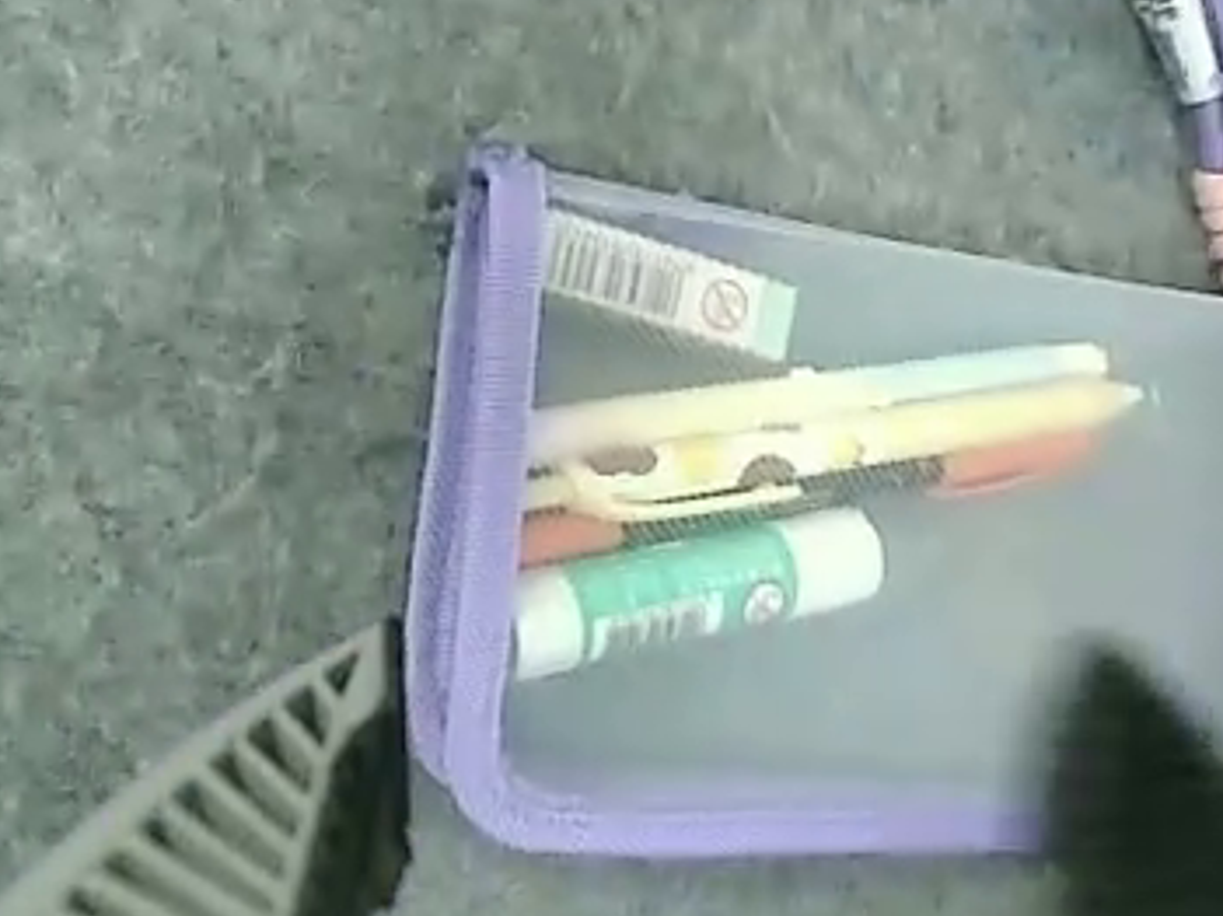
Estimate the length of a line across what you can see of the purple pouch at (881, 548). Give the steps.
Physical span ≈ 12.9 cm
Opposite edges: (820, 851), (941, 254)
Span in pixels = sqrt((941 - 820)^2 + (851 - 254)^2) = 609 px
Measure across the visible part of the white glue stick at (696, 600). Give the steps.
Physical span ≈ 1.8 cm
Opposite edges: (683, 543), (704, 635)
Span in pixels = sqrt((704 - 683)^2 + (635 - 543)^2) = 94 px
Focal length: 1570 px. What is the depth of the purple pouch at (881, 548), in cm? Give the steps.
Distance = focal length * physical span / span in pixels = 1570 * 12.9 / 609 = 33.3 cm
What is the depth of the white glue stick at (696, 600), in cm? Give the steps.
Distance = focal length * physical span / span in pixels = 1570 * 1.8 / 94 = 30.1 cm
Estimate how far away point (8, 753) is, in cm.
26.7
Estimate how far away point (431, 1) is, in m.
0.31
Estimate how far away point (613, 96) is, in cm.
31.9
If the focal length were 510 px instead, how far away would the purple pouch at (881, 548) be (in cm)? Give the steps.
Distance = focal length * physical span / span in pixels = 510 * 12.9 / 609 = 10.8 cm
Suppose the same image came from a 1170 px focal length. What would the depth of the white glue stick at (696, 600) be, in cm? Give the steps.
Distance = focal length * physical span / span in pixels = 1170 * 1.8 / 94 = 22.4 cm
